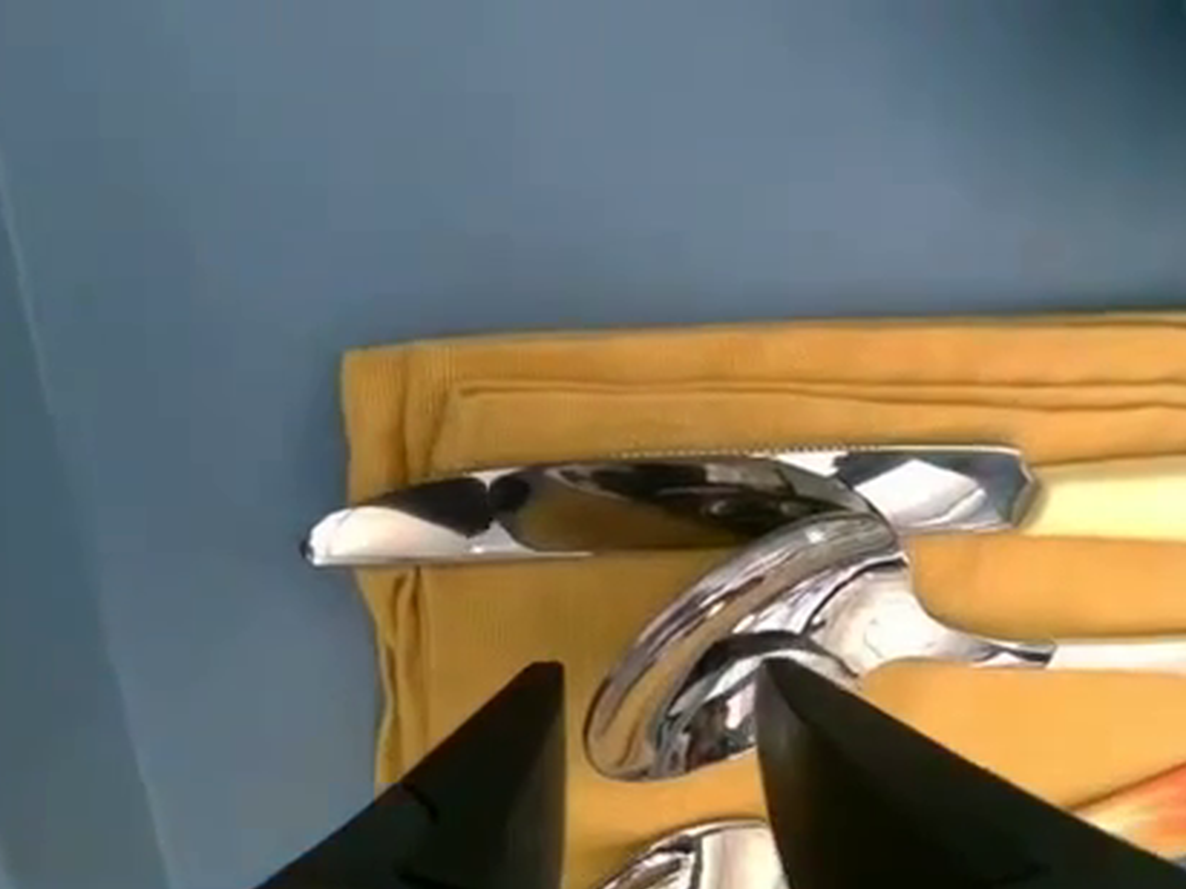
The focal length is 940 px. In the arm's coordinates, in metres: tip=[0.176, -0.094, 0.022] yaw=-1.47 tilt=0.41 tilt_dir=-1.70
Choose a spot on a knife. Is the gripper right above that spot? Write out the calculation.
Knife: at (790, 499)
Where the gripper would land: (631, 667)
Offset right in the image ~ 0.021 m
Offset up in the image ~ 0.019 m
Image right, in the arm's axes = (cos(yaw), sin(yaw)) = (cos(-1.47), sin(-1.47)) = (0.101, -0.995)
Image up, in the arm's axes = (-sin(yaw), cos(yaw)) = (0.995, 0.101)
Move = offset right * image right + offset up * image up = 0.021 * (0.101, -0.995) + 0.019 * (0.995, 0.101) = (0.021, -0.019) m
Goal = tip + move = (0.176, -0.094) + (0.021, -0.019) = (0.197, -0.113) m
Distance to move = sqrt(0.021**2 + (-0.019)**2) = 0.028 m
Lined up (within 0.02 m)? 0.028 >= 0.02, so no
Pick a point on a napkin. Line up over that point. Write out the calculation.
Napkin: at (505, 407)
Where the gripper would land: (631, 667)
Offset right in the image ~ -0.015 m
Offset up in the image ~ 0.035 m
Image right, in the arm's axes = (cos(yaw), sin(yaw)) = (cos(-1.47), sin(-1.47)) = (0.101, -0.995)
Image up, in the arm's axes = (-sin(yaw), cos(yaw)) = (0.995, 0.101)
Move = offset right * image right + offset up * image up = -0.015 * (0.101, -0.995) + 0.035 * (0.995, 0.101) = (0.033, 0.018) m
Goal = tip + move = (0.176, -0.094) + (0.033, 0.018) = (0.209, -0.076) m
Distance to move = sqrt(0.033**2 + 0.018**2) = 0.038 m
Lined up already (within 0.02 m)? 0.038 >= 0.02, so no
